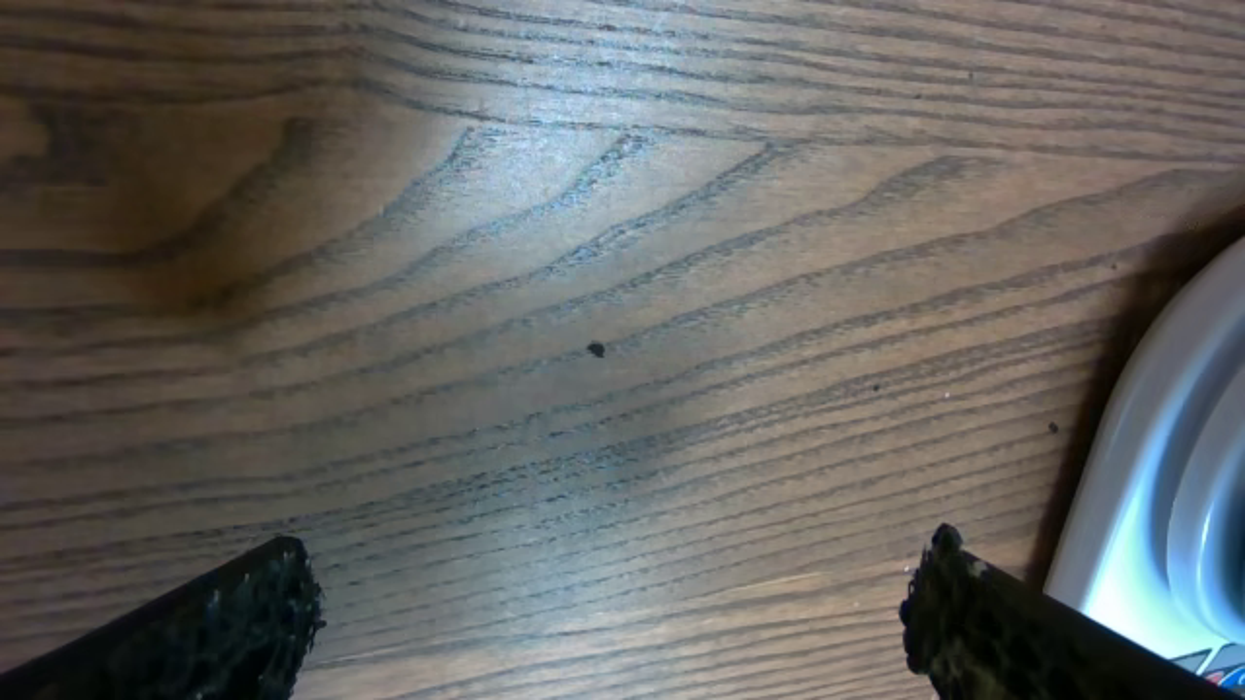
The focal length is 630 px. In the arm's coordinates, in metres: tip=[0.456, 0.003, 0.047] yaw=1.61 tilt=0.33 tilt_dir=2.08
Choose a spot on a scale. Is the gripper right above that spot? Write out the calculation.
Scale: pixel (1148, 572)
Spot straight below the gripper: (549, 428)
Offset right in the image ~ 0.186 m
Offset up in the image ~ -0.063 m
Image right, in the arm's axes = (cos(yaw), sin(yaw)) = (cos(1.61), sin(1.61)) = (-0.039, 0.999)
Image up, in the arm's axes = (-sin(yaw), cos(yaw)) = (-0.999, -0.039)
Move = offset right * image right + offset up * image up = 0.186 * (-0.039, 0.999) + (-0.063) * (-0.999, -0.039) = (0.056, 0.188) m
New position = tip + move = (0.456, 0.003) + (0.056, 0.188) = (0.512, 0.191) m
Distance to move = sqrt(0.056**2 + 0.188**2) = 0.196 m
Lined up (within 0.02 m)? 0.196 >= 0.02, so no
